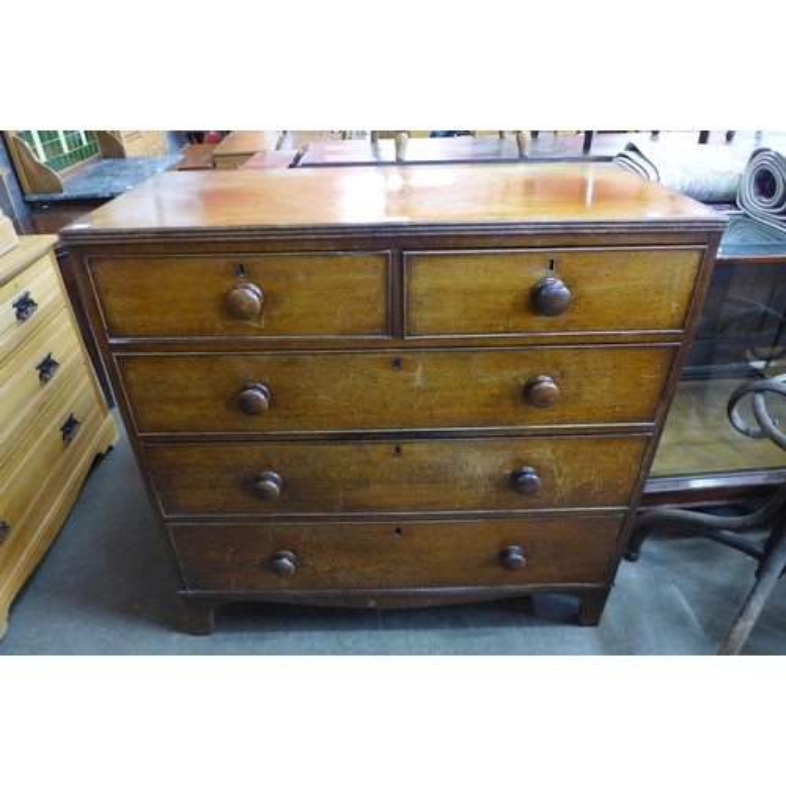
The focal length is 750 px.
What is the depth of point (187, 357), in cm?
129.2
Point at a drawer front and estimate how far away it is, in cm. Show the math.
Position in the image: (395, 389)
Edges: (126, 393), (664, 384)
Apparent size = sqrt((664 - 126)^2 + (393 - 384)^2) = 538 px
Actual size: about 95.0 cm
Distance = focal length * actual size / apparent size = 750 * 95.0 / 538 = 132.4 cm
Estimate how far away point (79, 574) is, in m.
1.87
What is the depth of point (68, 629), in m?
1.71
